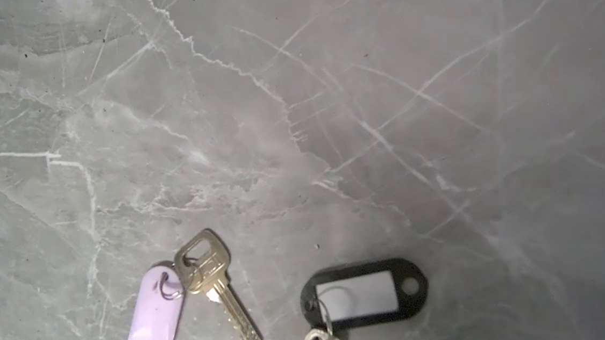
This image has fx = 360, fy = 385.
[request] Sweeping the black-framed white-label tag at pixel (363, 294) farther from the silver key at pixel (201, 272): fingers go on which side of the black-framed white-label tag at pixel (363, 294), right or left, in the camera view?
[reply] left
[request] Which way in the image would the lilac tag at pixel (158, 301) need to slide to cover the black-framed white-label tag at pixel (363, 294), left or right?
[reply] right
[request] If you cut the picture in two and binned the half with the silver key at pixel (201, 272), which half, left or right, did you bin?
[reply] left
